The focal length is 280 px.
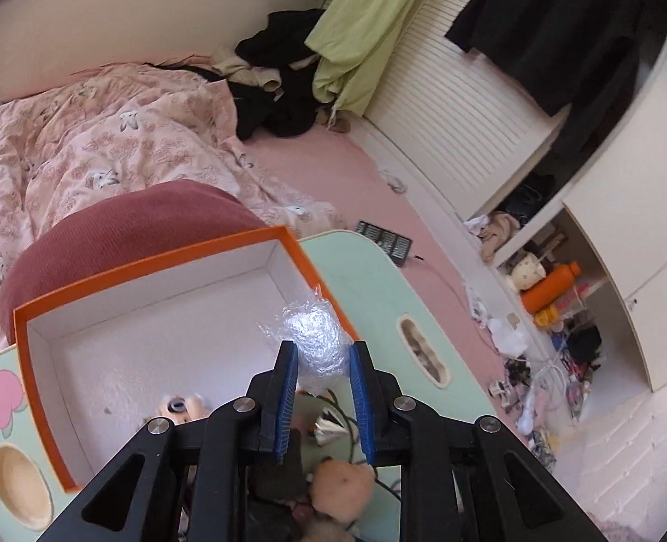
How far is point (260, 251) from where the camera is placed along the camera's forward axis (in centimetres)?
25.6

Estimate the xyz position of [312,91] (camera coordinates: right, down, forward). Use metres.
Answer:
(-0.070, -0.662, 0.894)

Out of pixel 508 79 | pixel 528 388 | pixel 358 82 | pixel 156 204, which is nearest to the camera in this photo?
pixel 156 204

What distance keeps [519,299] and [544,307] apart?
0.090 metres

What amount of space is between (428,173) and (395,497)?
865 millimetres

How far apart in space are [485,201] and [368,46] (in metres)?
0.602

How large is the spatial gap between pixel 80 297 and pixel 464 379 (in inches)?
16.49

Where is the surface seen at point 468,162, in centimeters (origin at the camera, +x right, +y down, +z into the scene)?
(39.9, -32.3, 72.9)

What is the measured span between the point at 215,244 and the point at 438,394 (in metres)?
0.289

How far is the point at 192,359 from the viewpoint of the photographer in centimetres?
20.7

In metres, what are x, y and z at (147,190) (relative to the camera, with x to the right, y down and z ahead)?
(-0.225, -0.100, 0.281)

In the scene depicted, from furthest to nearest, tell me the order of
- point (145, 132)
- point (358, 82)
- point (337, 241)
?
point (358, 82)
point (145, 132)
point (337, 241)

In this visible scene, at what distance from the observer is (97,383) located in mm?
154

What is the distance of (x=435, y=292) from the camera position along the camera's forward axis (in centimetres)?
69.9

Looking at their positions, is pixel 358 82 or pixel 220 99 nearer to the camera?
pixel 220 99

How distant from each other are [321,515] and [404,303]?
0.266 m

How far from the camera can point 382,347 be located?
30.3cm

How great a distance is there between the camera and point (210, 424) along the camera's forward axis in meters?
0.061

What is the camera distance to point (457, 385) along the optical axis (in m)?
0.318

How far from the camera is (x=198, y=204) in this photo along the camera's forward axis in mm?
302

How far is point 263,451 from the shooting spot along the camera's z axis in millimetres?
58

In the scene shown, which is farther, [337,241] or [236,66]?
[236,66]

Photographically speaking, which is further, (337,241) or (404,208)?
(404,208)
